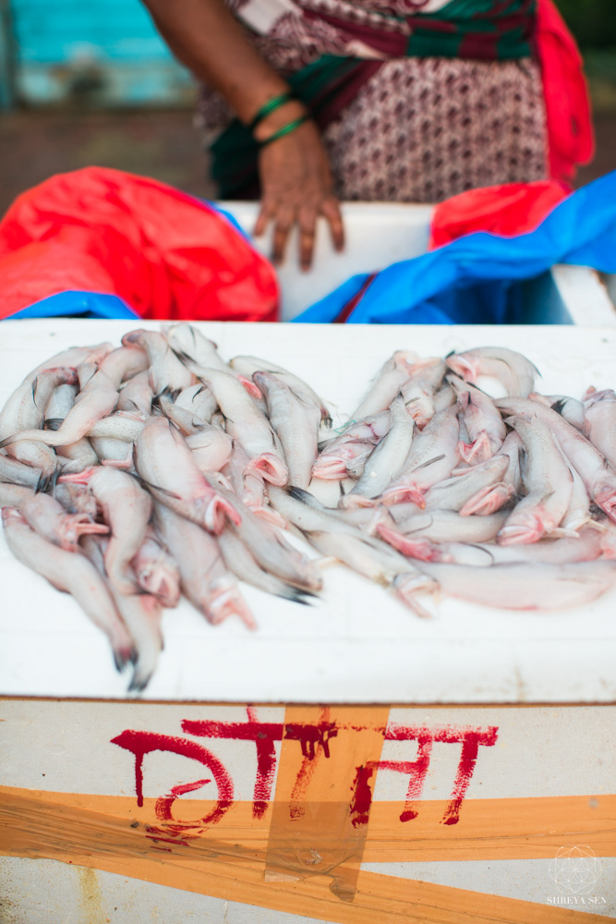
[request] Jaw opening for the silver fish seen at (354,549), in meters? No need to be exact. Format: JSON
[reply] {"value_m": 0.03}
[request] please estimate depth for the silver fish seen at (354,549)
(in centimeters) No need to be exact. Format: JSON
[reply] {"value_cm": 98}
